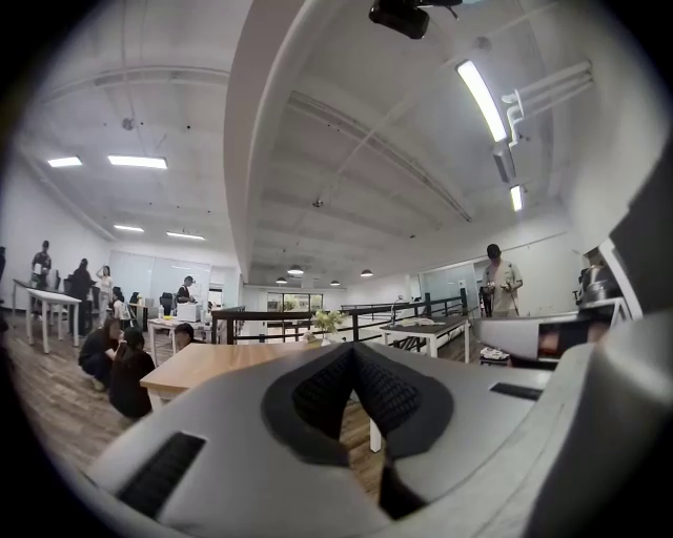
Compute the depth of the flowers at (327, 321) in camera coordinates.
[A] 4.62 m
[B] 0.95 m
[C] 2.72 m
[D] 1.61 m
B
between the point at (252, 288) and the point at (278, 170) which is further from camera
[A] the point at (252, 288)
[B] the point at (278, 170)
A
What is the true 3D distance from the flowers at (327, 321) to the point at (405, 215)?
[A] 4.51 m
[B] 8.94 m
A
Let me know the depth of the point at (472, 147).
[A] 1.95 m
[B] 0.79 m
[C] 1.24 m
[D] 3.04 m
A
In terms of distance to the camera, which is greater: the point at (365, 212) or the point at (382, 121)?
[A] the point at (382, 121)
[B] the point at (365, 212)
B
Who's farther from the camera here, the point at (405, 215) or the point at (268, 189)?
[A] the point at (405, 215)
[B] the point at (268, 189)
A
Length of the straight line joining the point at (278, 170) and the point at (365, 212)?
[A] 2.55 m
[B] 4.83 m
A
